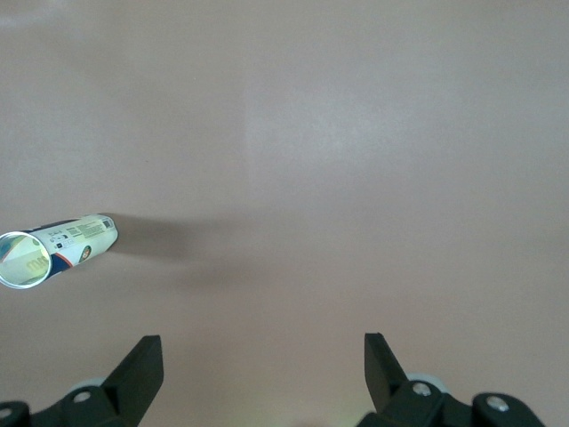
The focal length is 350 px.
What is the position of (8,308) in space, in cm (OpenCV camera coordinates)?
(-54.2, 18.2, 66.3)

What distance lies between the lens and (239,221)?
64.7 centimetres

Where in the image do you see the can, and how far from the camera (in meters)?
(62,246), 0.469 meters

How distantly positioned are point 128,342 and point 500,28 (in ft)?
2.994

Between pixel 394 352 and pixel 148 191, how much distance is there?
1.888 feet

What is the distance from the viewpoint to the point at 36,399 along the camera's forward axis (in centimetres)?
69.1

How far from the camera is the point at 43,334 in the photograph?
0.672 m

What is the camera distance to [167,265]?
0.657 metres

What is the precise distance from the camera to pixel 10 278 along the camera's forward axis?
45.0 centimetres

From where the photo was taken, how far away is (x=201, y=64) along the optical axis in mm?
605

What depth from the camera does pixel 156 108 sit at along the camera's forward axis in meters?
0.614

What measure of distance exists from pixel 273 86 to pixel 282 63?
4.3 centimetres

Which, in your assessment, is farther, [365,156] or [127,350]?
[127,350]

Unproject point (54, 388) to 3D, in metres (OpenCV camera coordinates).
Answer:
(-0.469, 0.350, 0.689)

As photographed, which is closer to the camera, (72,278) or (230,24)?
(230,24)

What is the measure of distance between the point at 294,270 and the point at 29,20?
640mm

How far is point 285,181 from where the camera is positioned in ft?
2.095
